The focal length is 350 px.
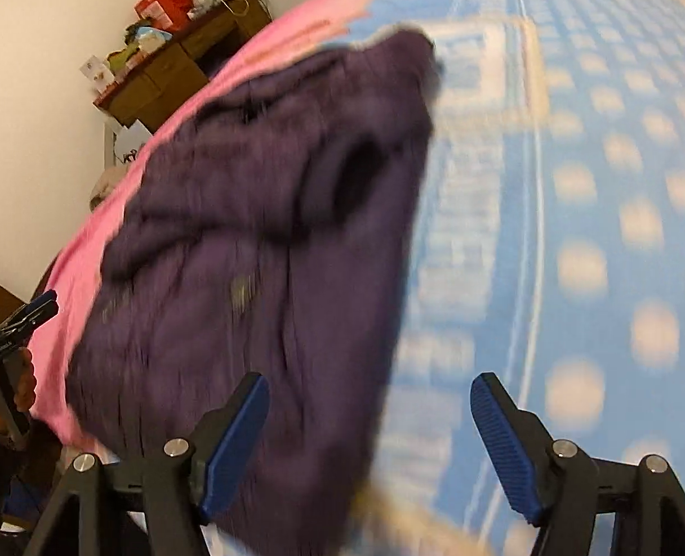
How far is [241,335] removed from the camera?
20.0cm

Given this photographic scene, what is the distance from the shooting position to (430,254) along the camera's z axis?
7.96 inches

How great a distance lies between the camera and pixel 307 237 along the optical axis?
0.227 meters

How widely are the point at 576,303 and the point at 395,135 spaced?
0.580 feet

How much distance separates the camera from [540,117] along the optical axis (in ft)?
0.728

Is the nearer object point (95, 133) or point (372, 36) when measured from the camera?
point (372, 36)

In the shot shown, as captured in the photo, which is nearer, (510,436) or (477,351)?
(510,436)

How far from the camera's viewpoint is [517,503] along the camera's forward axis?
0.060 metres

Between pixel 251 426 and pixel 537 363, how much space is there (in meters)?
0.130

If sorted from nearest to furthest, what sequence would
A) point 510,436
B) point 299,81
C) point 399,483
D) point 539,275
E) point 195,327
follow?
1. point 510,436
2. point 399,483
3. point 539,275
4. point 195,327
5. point 299,81

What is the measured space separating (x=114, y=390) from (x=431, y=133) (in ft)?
1.144

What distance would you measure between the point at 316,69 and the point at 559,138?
0.287m

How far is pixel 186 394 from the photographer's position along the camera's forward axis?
7.62 inches

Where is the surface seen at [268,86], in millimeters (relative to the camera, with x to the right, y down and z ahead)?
(-108, -269, 430)

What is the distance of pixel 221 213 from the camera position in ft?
0.947

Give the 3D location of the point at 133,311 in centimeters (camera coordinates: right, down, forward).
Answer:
(-19.4, 2.9, 27.8)

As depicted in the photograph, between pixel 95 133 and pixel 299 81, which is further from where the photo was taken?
pixel 95 133

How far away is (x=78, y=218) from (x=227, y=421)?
2.099 meters

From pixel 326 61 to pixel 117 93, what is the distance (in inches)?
68.64

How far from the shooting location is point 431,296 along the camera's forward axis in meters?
0.187

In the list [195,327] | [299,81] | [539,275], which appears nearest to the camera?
[539,275]

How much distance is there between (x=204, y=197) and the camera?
0.310 meters

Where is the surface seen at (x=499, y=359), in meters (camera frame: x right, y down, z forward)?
(0.075, 0.039, 0.152)
